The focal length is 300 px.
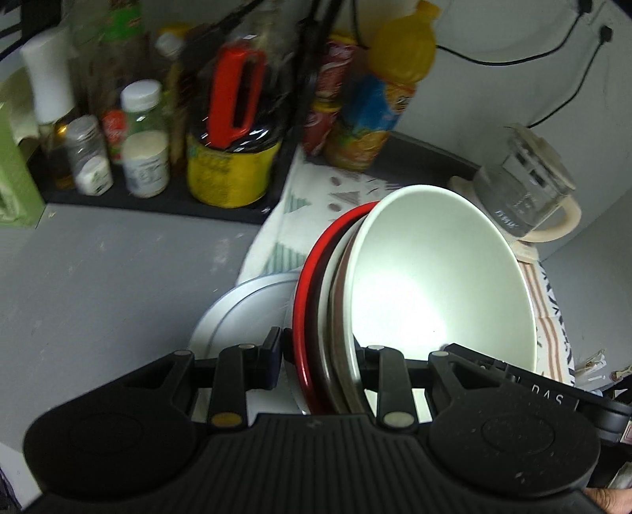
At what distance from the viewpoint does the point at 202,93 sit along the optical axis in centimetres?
22.7

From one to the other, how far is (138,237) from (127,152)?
0.098m

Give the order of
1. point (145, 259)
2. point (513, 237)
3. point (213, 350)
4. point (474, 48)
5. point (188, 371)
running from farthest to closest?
point (513, 237) > point (474, 48) > point (145, 259) > point (213, 350) > point (188, 371)

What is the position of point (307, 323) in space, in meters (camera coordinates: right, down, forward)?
(-0.002, 0.025, 0.122)

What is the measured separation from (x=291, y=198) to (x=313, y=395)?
11.89 inches

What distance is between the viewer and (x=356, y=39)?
0.287m

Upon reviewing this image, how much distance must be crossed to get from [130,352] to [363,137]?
39.1 cm

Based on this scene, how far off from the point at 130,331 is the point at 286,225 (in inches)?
8.47

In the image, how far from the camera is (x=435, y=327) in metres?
0.202

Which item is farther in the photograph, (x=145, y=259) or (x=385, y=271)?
(x=145, y=259)

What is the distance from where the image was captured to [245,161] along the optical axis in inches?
10.46

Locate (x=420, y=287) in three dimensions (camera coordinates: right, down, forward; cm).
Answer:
(7.8, 1.7, 20.2)

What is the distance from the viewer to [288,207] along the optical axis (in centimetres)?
36.9

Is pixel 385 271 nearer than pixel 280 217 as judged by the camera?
Yes

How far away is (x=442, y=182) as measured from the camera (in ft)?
1.687

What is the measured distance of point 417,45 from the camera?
0.875 feet

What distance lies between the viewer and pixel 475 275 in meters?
0.184

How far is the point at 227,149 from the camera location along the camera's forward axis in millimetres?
252

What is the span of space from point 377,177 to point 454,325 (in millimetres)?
318

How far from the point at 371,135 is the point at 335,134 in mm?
56

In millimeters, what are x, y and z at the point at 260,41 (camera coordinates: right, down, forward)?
(-41, -176, 182)

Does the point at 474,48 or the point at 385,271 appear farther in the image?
the point at 474,48

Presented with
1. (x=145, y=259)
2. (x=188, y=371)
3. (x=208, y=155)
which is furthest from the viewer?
(x=145, y=259)
